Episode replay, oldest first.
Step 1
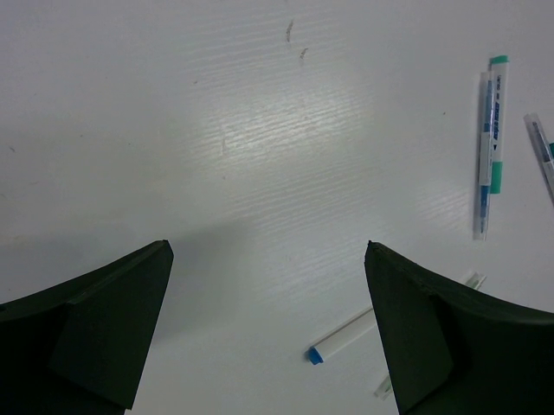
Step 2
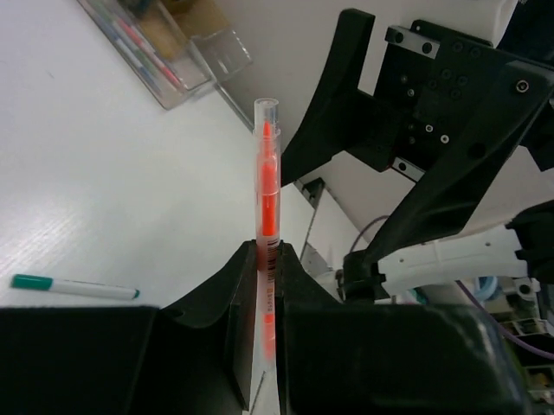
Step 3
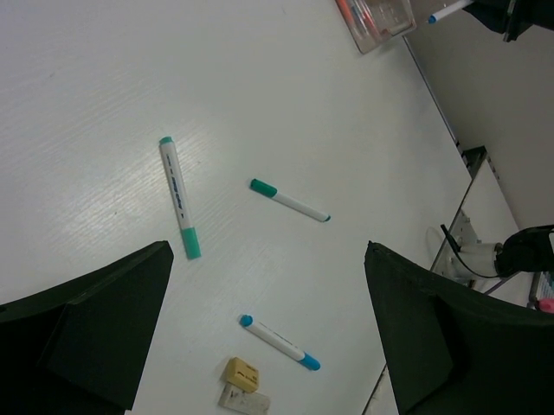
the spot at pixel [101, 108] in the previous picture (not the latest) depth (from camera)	45.7 cm
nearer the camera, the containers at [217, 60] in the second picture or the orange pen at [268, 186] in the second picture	the orange pen
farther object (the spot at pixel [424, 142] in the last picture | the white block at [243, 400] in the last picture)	the spot at pixel [424, 142] in the last picture
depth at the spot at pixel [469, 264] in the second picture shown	47.5 cm
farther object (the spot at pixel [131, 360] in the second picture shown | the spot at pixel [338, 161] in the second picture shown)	the spot at pixel [338, 161] in the second picture shown
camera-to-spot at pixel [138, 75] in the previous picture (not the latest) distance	53.0 cm
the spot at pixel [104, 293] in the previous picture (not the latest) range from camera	36.9 cm
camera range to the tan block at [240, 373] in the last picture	33.2 cm
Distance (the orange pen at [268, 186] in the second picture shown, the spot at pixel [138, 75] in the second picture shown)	50.5 cm
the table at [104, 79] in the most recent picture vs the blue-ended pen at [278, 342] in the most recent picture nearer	the table
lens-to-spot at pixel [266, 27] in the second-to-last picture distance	67.0 cm
